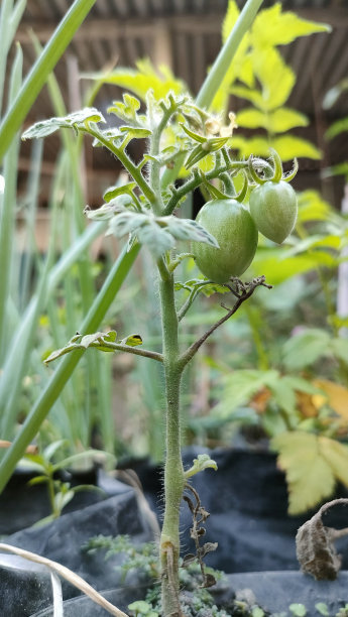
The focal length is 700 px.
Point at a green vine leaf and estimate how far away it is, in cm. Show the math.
Position in the image: (154, 229)
Edges: (89, 215), (216, 241)
Apparent size = √((216 − 89)² + (241 − 215)²) = 130 px
Actual size ≈ 4.9 cm
Distance = focal length × actual size / apparent size = 700 × 4.9 / 130 = 26.4 cm
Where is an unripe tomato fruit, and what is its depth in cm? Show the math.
Position in the image: (227, 238)
Edges: (222, 282), (229, 199)
Apparent size = √((229 − 222)² + (282 − 199)²) = 83 px
Actual size ≈ 3.6 cm
Distance = focal length × actual size / apparent size = 700 × 3.6 / 83 = 30.4 cm
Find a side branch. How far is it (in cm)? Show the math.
Position in the image: (241, 297)
Edges: (181, 365), (262, 275)
Apparent size = √((262 − 181)² + (365 − 275)²) = 121 px
Actual size ≈ 5.4 cm
Distance = focal length × actual size / apparent size = 700 × 5.4 / 121 = 31.2 cm
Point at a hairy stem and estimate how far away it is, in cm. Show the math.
Position in the image: (171, 451)
Edges: (162, 263), (171, 614)
Apparent size = √((171 − 162)² + (614 − 263)²) = 351 px
Actual size ≈ 15.9 cm
Distance = focal length × actual size / apparent size = 700 × 15.9 / 351 = 31.7 cm
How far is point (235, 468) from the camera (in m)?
0.649
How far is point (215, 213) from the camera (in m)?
0.300
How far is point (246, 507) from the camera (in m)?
0.605
